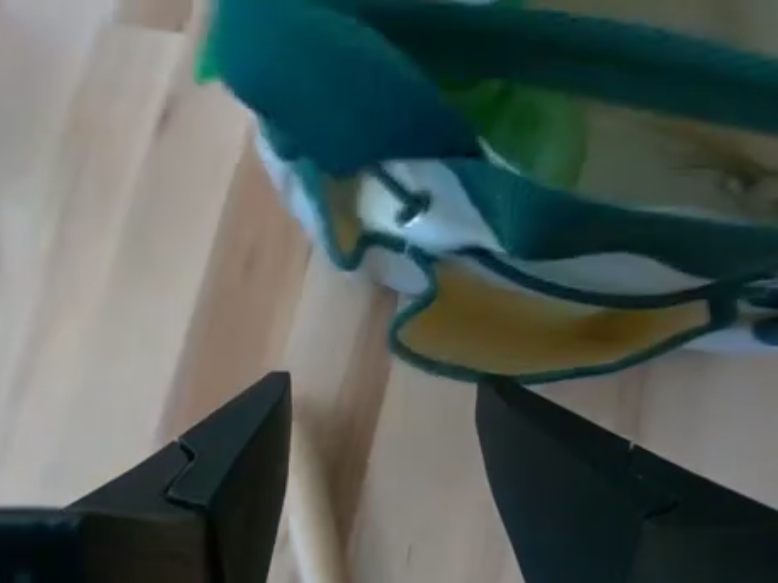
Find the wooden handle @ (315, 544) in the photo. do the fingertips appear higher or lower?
Higher.
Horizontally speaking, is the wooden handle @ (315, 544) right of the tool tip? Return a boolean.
False
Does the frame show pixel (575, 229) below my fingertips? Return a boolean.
False.
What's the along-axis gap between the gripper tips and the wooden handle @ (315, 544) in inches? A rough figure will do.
3 inches.
